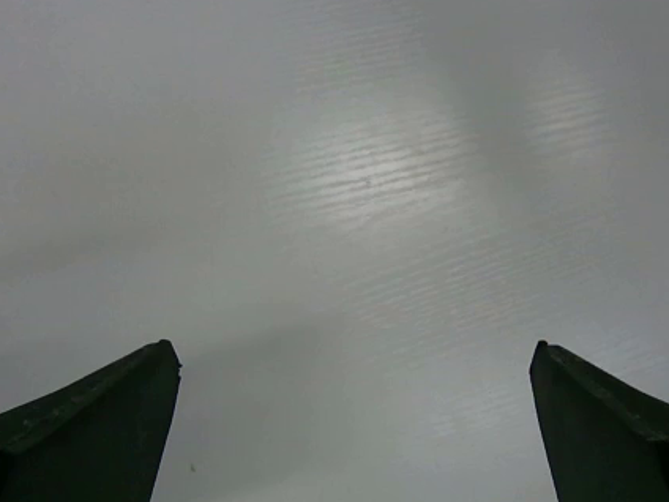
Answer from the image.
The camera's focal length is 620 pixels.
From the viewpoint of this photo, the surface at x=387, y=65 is 304 mm away.
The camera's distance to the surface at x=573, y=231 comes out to 323 mm.
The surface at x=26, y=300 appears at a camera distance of 283 mm.
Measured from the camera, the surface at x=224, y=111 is 293 mm away.
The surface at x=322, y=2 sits 298 mm from the camera.
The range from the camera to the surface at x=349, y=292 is 305 mm.
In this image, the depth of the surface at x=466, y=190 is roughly 312 mm.
